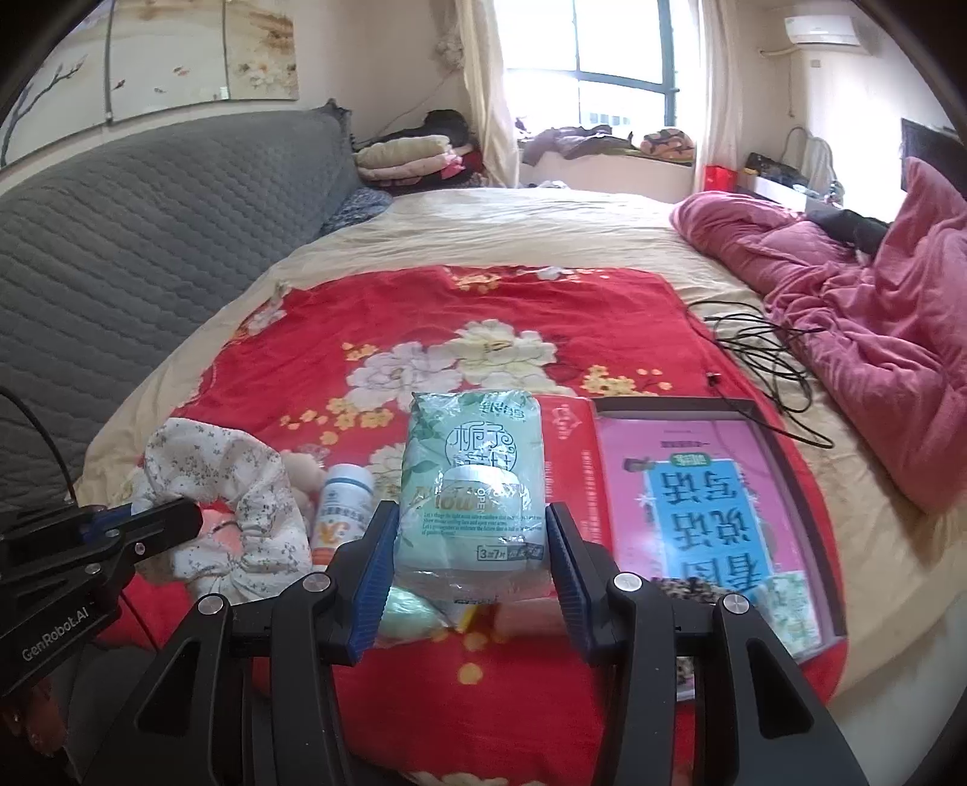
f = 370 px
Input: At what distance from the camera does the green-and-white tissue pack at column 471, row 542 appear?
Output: 10.8 cm
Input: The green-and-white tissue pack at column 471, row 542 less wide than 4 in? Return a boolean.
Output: true
